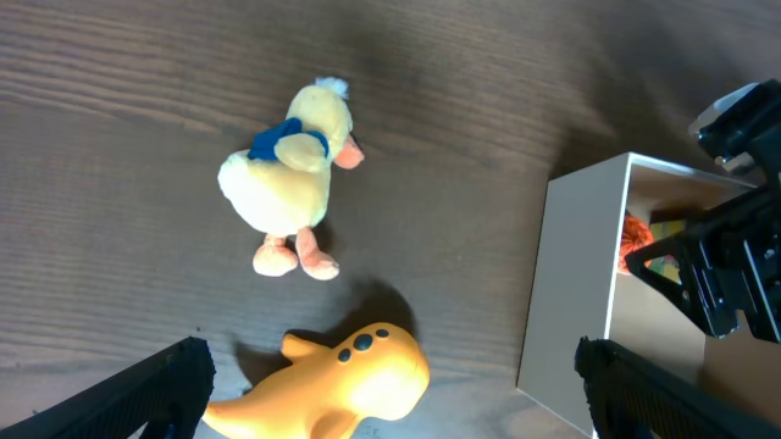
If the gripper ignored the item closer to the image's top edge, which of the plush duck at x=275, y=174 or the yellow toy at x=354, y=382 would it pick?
the yellow toy
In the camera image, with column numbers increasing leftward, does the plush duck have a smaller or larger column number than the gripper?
larger
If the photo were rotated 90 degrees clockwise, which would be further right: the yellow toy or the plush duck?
the plush duck
